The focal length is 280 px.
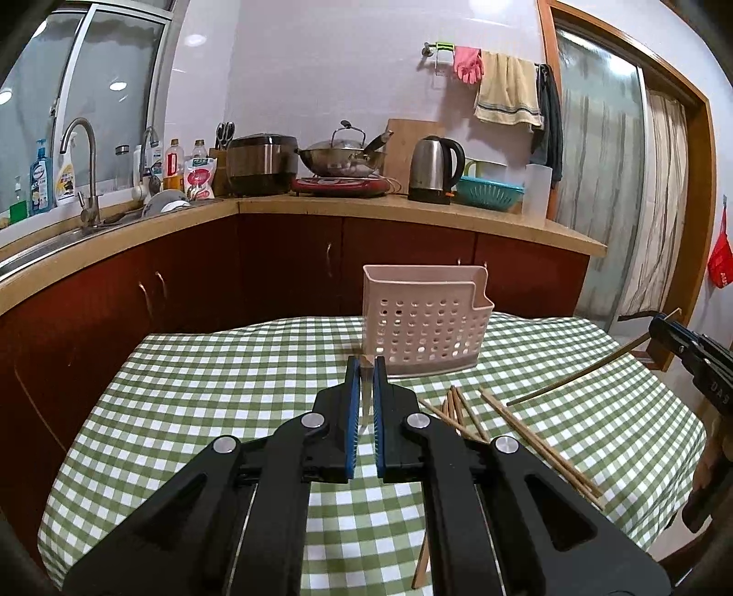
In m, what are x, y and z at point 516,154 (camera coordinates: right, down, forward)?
(0.673, -0.637, 1.021)

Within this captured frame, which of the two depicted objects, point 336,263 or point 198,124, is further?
point 198,124

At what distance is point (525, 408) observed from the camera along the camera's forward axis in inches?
12.76

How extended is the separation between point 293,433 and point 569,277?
855mm

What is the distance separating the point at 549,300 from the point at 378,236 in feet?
1.750

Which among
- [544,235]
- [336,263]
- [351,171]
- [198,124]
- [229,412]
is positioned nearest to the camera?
[229,412]

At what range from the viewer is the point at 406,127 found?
3.526 ft

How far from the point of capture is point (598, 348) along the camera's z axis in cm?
45.3

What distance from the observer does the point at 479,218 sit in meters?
0.659

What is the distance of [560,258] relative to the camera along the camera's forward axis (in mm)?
650

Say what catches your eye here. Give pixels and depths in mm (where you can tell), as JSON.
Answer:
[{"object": "wooden chopstick", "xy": [365, 394]}, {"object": "pink perforated utensil holder", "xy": [424, 319], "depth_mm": 352}, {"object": "green checked table", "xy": [206, 390], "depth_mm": 326}, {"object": "wooden counter", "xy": [412, 213], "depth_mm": 696}, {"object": "kettle", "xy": [435, 170], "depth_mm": 831}]

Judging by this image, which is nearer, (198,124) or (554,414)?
(554,414)

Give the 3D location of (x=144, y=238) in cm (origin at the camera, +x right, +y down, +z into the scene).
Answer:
(-48.5, -12.7, 46.7)

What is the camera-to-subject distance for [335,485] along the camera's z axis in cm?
22.8

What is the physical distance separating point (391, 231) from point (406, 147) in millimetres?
607

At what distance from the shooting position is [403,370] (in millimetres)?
385

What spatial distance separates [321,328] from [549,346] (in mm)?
446

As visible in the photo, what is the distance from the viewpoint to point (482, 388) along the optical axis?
0.363 metres
